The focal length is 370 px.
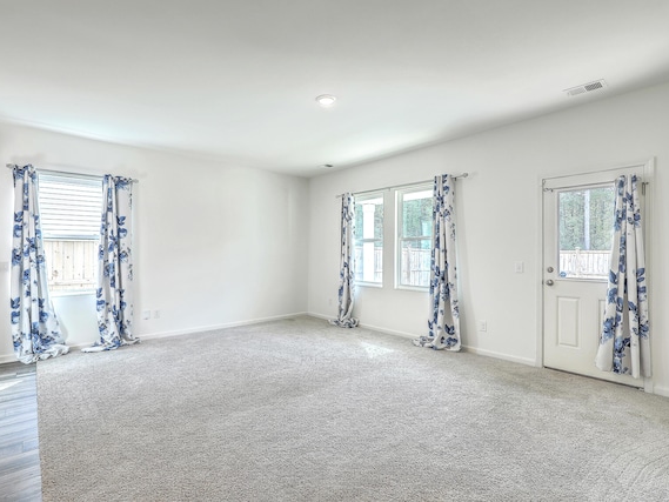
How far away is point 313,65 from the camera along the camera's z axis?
2801 mm

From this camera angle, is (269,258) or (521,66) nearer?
(521,66)

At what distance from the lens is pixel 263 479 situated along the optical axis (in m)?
1.98

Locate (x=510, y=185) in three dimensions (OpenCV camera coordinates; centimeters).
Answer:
(198, -74, 421)

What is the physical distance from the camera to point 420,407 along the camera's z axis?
2.93 metres

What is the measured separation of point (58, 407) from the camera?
9.32 ft

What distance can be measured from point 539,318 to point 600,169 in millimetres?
1565

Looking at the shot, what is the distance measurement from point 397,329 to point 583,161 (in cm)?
307

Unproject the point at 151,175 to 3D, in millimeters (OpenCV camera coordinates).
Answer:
(-2564, -1050, 5082)

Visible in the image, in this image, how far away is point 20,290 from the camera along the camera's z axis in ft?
13.3

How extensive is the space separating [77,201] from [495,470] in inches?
204

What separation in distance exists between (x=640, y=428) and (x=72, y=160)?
6134 mm

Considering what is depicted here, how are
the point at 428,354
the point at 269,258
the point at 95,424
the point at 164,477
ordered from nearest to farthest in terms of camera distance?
1. the point at 164,477
2. the point at 95,424
3. the point at 428,354
4. the point at 269,258

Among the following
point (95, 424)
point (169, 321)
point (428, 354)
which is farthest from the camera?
point (169, 321)

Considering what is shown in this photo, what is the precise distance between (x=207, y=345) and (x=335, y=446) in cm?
293

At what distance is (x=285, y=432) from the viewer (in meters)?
2.49

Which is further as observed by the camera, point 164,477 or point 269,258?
point 269,258

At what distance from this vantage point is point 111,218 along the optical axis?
4652mm

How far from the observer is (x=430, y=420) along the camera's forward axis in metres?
2.71

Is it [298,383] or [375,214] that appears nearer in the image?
[298,383]

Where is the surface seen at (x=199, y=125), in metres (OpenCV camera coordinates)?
(-1.51, -1.41, 4.08)

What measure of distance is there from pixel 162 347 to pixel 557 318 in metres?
4.54

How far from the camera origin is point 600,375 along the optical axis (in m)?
3.56
